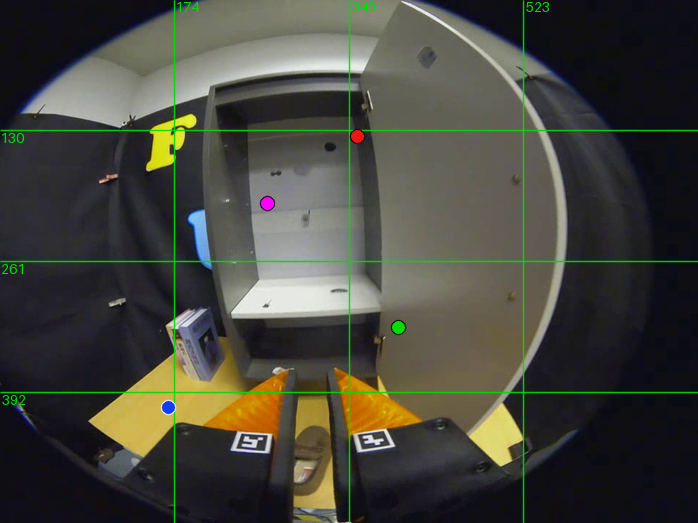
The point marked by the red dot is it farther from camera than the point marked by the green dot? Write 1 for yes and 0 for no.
1

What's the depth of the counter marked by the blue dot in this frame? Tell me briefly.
Maybe 15.1 inches.

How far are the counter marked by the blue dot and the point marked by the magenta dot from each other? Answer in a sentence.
It comes to 29.5 inches.

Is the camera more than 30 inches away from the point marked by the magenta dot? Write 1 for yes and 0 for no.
0

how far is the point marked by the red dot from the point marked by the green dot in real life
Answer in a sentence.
It comes to 23.5 inches.

